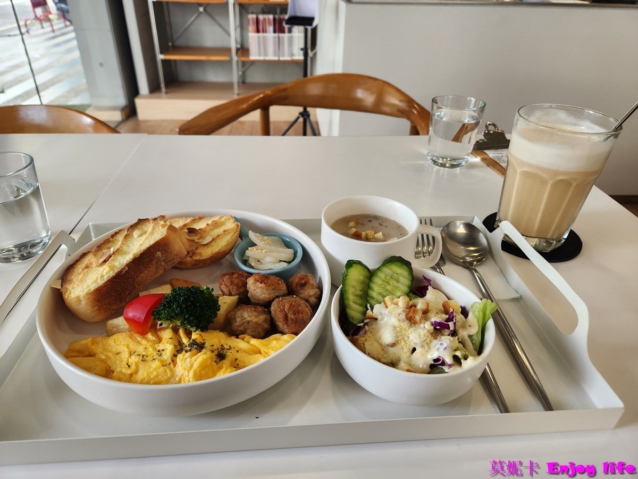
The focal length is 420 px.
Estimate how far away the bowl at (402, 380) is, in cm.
28.9
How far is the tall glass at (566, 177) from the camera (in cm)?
42.6
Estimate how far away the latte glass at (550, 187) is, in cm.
42.6
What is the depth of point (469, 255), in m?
0.346
